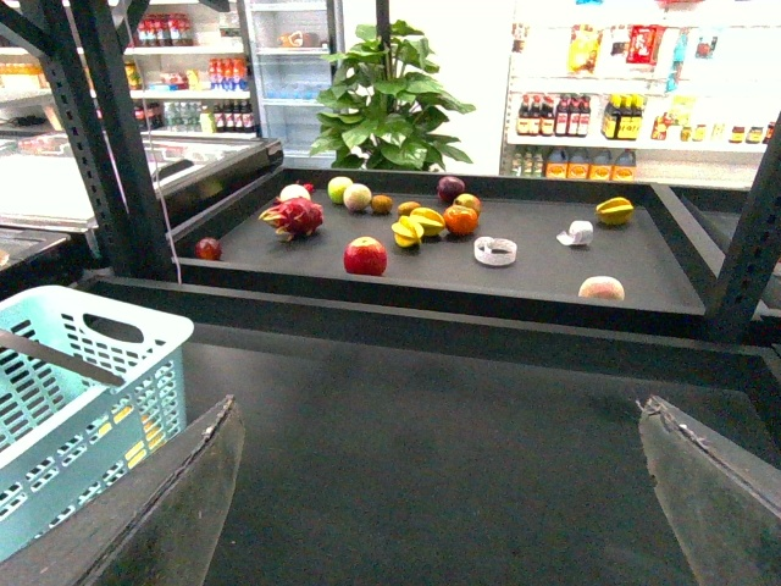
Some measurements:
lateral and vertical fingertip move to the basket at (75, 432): 28.5 centimetres to the left / 24.2 centimetres down
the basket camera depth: 42.1 centimetres
